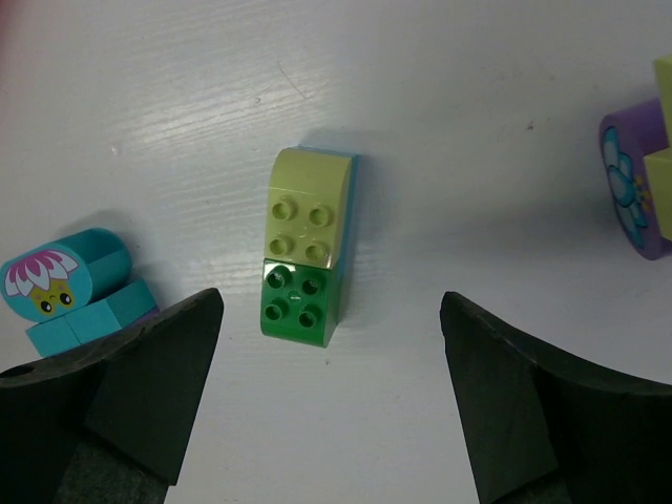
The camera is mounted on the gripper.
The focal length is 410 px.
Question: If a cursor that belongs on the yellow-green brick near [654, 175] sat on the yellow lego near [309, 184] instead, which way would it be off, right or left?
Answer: Left

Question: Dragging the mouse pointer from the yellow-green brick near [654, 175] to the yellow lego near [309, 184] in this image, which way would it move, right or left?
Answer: Left

